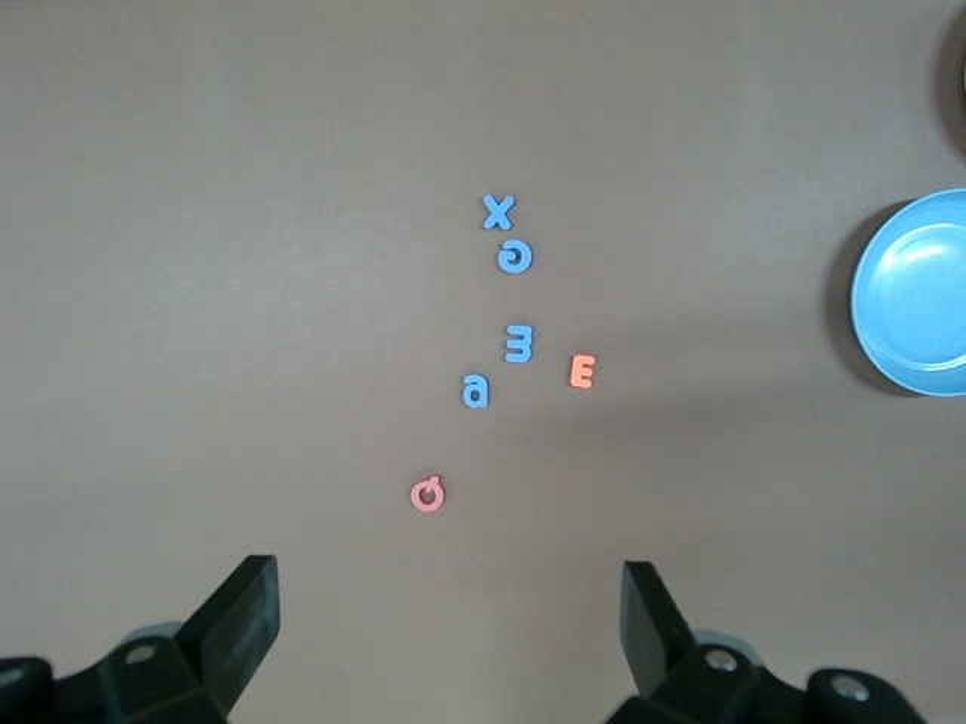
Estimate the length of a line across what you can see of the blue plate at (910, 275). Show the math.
Real size ~ 17.8 cm
Edges: (908, 205), (908, 388)
Size in the image = 388 - 205 = 183 px
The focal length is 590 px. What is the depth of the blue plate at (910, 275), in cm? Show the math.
Depth = focal length * real size / size in the image = 590 * 17.8 / 183 = 57.4 cm
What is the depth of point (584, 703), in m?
0.633
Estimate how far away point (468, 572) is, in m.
0.614
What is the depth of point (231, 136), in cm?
56.1
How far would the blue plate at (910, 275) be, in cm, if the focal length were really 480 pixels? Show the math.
Depth = focal length * real size / size in the image = 480 * 17.8 / 183 = 46.7 cm
